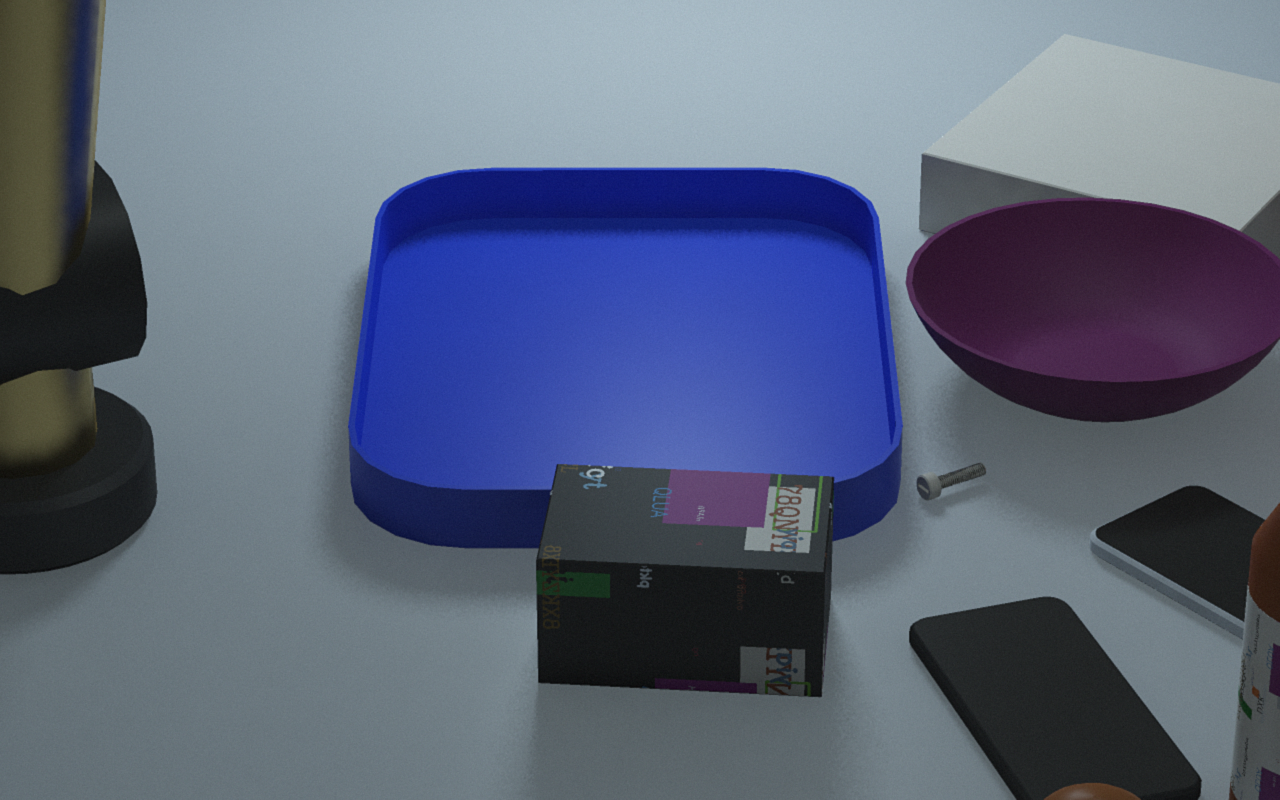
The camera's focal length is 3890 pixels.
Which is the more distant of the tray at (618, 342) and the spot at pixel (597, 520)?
tray at (618, 342)
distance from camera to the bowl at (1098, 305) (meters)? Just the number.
1.81
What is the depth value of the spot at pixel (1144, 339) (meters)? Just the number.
1.79
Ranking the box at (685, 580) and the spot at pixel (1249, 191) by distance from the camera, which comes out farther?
spot at pixel (1249, 191)
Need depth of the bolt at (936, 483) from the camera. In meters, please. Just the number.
1.67
